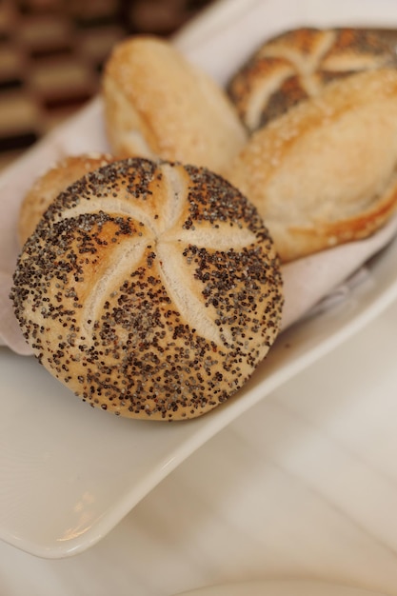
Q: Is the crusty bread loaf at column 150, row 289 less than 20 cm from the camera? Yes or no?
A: no
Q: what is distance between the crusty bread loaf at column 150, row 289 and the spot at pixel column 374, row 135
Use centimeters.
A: roughly 13.0 cm
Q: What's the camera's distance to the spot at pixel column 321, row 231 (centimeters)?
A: 41.4 cm from the camera.
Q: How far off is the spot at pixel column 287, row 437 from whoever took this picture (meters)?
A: 0.382 m from the camera.
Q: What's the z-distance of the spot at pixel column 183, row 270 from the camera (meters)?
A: Its depth is about 0.352 m.
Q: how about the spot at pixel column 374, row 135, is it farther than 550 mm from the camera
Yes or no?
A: no
